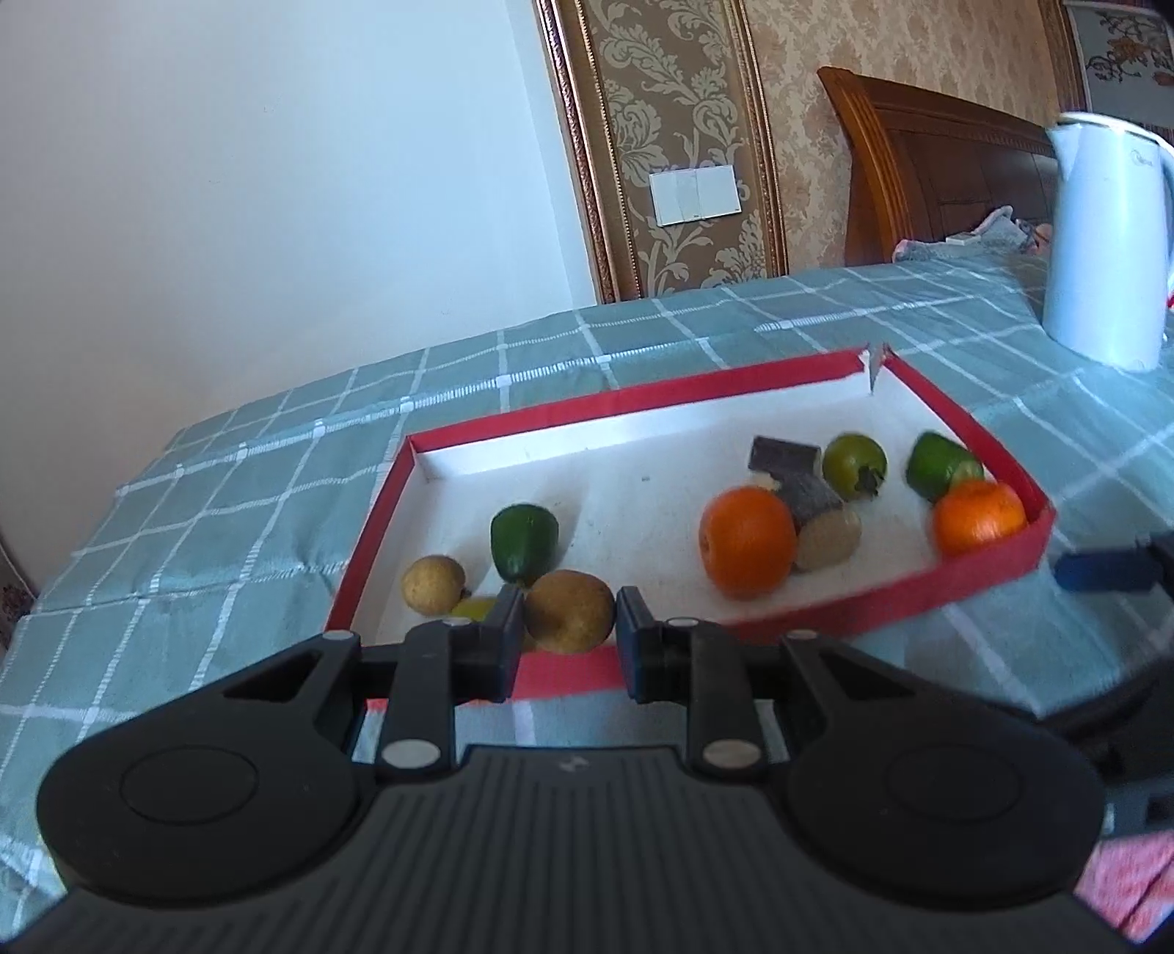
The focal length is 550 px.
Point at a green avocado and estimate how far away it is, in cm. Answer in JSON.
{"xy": [523, 534], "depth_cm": 24.1}
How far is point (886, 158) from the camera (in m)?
0.858
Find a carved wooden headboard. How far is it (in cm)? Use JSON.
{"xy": [935, 160], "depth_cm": 94.5}
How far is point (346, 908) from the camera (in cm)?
3.4
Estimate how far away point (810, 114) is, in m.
0.887
